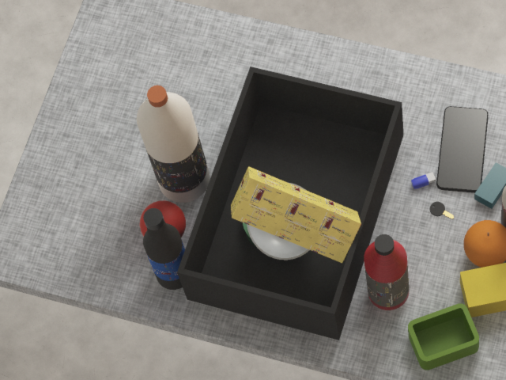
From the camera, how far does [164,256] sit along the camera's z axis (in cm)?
286.2

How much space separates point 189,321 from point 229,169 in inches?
10.19

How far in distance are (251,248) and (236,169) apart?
14.4 cm

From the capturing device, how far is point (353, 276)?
2.903 m

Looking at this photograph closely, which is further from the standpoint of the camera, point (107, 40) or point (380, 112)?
point (107, 40)

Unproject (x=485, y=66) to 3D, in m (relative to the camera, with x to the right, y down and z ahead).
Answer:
(0.499, -0.264, 3.901)

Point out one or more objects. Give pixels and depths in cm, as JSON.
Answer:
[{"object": "phone", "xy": [462, 149], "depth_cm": 303.3}, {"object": "key", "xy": [439, 210], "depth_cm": 299.7}]

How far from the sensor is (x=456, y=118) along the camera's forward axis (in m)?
3.058

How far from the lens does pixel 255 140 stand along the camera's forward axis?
3.084 metres

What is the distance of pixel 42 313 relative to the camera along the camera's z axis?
12.364 ft

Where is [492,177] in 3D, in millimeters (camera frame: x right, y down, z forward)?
(394, -20, 2990)

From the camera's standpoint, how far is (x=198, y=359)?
369.3 cm

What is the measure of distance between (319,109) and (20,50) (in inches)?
46.17

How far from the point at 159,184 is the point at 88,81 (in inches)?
10.17

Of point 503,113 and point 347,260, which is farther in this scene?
point 503,113

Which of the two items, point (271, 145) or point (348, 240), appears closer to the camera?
point (348, 240)

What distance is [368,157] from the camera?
10.006 feet

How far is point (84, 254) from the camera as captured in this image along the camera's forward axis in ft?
9.948
